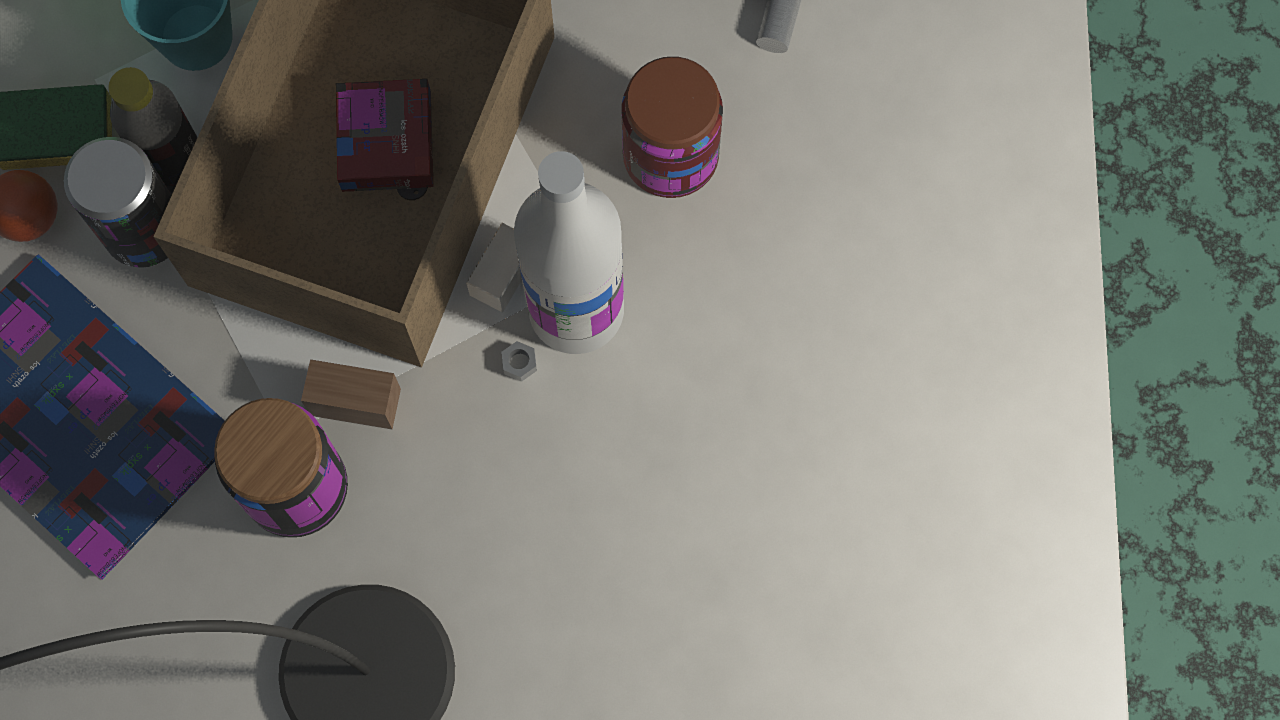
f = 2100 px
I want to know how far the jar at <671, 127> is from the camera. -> Approximately 1.58 metres
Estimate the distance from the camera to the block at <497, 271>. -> Approximately 1.64 metres
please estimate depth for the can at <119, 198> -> Approximately 1.56 metres
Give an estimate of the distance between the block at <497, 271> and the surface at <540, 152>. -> Approximately 0.12 metres
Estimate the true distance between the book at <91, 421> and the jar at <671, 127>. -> Approximately 0.50 metres
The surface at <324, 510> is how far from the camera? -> Approximately 1.58 metres
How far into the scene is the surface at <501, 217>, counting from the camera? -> Approximately 1.69 metres
